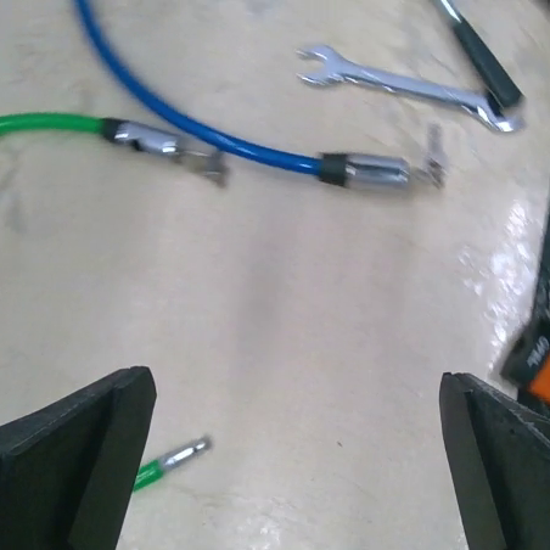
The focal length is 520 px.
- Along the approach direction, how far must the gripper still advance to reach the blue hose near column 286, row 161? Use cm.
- about 23.3 cm
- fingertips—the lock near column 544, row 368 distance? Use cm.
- about 24.2 cm
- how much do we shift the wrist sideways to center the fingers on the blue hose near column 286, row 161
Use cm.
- left: 1.6 cm
